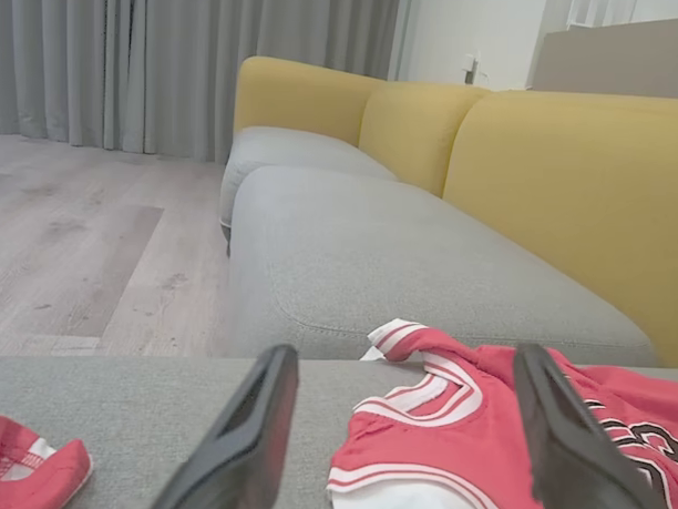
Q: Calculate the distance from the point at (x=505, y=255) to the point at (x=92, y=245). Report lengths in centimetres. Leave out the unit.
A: 131.7
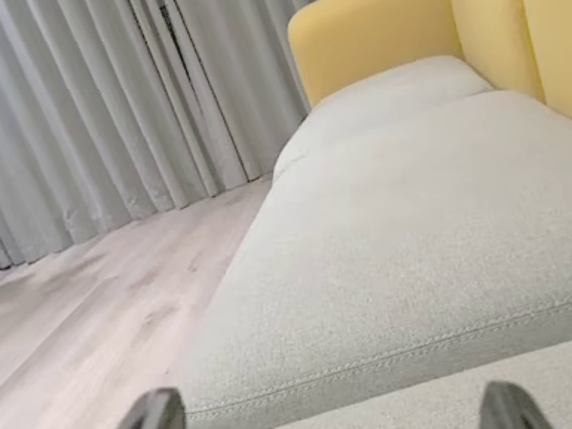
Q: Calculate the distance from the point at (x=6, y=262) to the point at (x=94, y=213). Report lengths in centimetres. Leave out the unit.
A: 58.5
